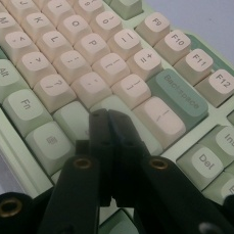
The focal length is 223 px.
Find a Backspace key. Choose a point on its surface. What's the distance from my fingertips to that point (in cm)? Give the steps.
Where the fingertips would meet: at (106, 135), depth ≈ 11.2 cm
Backspace key: at (179, 96), depth ≈ 12.4 cm
Forward = object depth - fingertip depth = 12.4 - 11.2 = 1.2 cm
Right of the fingertips ≈ 4.2 cm
Down from the fingertips ≈ -2.1 cm
Total distance = √(forward² + right² + down²) = √(1.2² + 4.2² + (-2.1)²) = 4.8 cm
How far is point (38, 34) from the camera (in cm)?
13.6
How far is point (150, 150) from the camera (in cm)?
10.7
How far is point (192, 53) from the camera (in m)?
0.137
